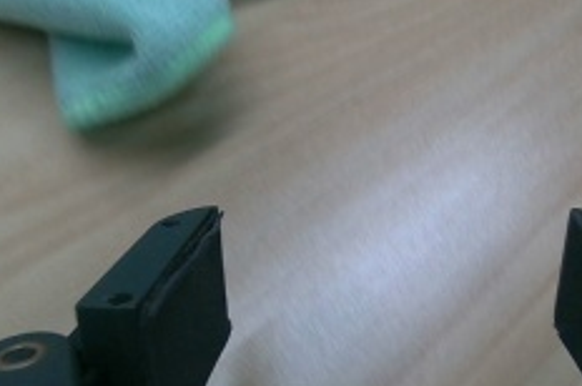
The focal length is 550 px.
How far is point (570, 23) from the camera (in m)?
0.183
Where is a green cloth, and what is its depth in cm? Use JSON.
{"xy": [126, 8], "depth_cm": 13.1}
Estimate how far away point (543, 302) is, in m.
0.139
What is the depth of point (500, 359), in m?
0.132
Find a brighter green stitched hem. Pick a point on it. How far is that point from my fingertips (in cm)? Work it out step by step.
Where the fingertips would meet: pixel (407, 263), depth ≈ 11.2 cm
Brighter green stitched hem: pixel (106, 109), depth ≈ 14.0 cm
Ahead = object depth - fingertip depth = 14.0 - 11.2 = 2.8 cm
Right of the fingertips ≈ -7.5 cm
Down from the fingertips ≈ -3.9 cm
Distance = √(ahead² + right² + down²) = √(2.8² + (-7.5)² + (-3.9)²) = 8.9 cm
